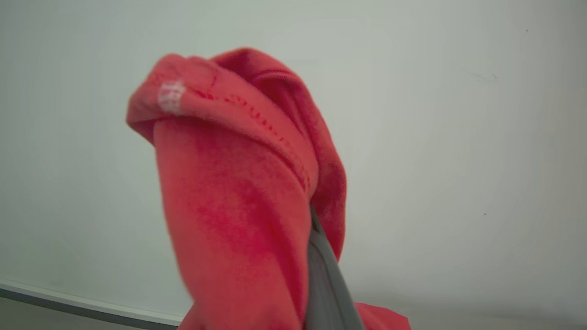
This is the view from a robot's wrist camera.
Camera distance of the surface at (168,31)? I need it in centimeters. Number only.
41.7

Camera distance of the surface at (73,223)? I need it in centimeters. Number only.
54.3

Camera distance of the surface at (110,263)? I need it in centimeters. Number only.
57.1

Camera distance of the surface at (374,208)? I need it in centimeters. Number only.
49.1

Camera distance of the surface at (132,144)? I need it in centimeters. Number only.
47.9

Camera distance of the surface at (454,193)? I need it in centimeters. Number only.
47.1

